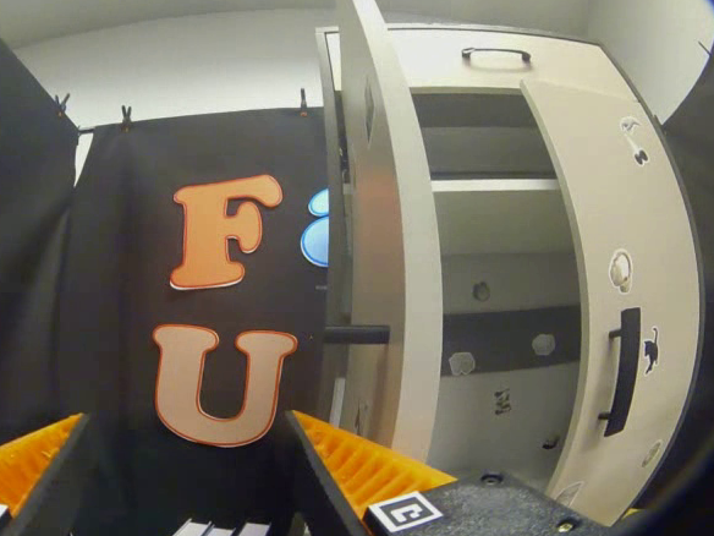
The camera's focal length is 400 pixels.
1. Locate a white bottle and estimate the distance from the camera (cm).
White bottle not found.
2. How far off is the white cabinet at (x=490, y=187) from whoever took this picture? In cm, please.
44.8
